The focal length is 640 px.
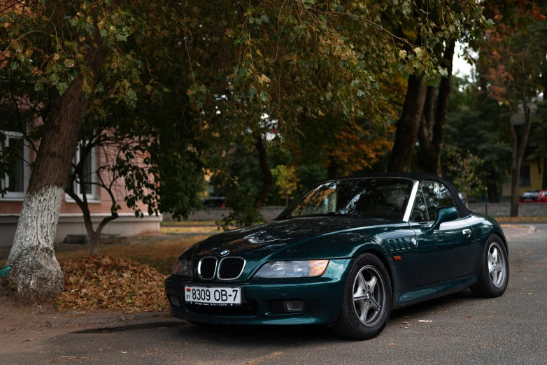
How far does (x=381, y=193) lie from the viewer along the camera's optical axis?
22.0 ft

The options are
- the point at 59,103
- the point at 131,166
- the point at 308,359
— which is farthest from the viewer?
the point at 131,166

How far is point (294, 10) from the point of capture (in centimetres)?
808

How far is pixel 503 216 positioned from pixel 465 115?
15894mm

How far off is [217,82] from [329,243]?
18.3 ft

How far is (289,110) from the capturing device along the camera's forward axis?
30.3 feet

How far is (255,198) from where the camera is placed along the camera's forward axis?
1770cm

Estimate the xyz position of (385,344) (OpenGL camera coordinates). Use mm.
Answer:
(919, -1325, -5234)

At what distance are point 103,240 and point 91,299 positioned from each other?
502 inches

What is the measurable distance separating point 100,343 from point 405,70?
4138mm

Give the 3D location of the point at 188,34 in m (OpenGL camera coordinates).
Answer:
(-1.37, 2.38, -10.29)

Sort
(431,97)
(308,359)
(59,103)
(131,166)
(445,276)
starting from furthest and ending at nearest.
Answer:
1. (431,97)
2. (131,166)
3. (59,103)
4. (445,276)
5. (308,359)

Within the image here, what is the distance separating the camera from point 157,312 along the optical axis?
23.5 ft

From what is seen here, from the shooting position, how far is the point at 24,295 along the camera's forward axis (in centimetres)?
752

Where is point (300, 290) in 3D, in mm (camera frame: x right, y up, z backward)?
(212, -852, -5043)

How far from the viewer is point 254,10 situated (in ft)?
24.4

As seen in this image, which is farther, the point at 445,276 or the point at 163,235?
the point at 163,235

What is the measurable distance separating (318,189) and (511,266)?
5.69 metres

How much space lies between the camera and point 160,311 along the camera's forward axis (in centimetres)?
722

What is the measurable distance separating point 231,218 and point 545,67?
84.1 feet

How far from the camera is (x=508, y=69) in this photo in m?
33.2

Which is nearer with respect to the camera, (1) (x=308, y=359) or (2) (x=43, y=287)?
(1) (x=308, y=359)
